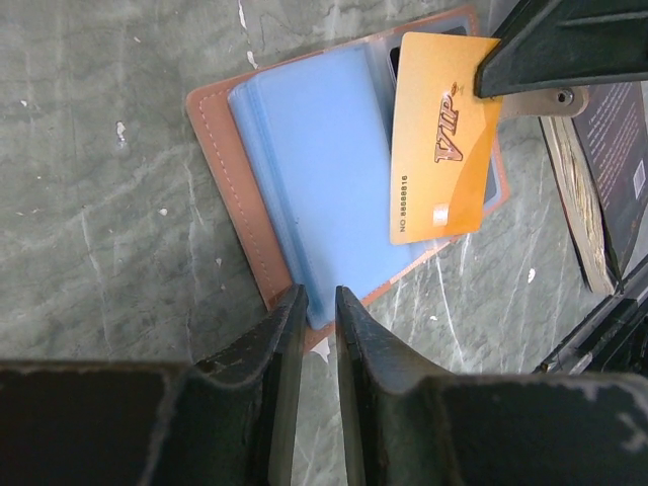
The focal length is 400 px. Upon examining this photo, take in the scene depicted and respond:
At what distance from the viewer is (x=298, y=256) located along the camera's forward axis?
14.7 cm

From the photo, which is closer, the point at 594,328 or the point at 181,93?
the point at 181,93

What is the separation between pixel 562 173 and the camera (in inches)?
10.61

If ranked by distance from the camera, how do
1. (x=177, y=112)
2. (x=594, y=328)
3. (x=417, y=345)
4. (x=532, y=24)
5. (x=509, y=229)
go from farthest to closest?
(x=594, y=328) → (x=509, y=229) → (x=417, y=345) → (x=532, y=24) → (x=177, y=112)

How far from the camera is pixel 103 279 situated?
0.117 metres

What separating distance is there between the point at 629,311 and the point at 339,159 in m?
0.402

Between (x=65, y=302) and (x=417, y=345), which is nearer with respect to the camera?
(x=65, y=302)

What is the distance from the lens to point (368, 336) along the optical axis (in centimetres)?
9.8

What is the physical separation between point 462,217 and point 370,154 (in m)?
0.061

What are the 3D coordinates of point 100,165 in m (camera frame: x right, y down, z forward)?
(-0.064, -0.023, 0.113)

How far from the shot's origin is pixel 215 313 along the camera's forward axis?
0.139m

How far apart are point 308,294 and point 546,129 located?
0.205 metres

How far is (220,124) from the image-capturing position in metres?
0.127

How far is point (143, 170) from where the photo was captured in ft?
0.394

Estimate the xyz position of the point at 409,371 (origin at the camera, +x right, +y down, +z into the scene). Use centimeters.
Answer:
(1.6, 2.3, 7.3)

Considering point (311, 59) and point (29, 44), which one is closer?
point (29, 44)

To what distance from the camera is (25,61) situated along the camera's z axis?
101 millimetres

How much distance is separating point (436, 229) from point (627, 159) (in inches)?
9.55

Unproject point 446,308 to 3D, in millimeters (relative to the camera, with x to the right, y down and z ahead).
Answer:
(67, 34, 216)

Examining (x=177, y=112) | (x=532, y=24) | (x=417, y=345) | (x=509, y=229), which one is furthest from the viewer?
(x=509, y=229)

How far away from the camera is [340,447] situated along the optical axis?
0.181m

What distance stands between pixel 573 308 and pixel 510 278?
4.18 inches

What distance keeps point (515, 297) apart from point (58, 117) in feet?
0.853
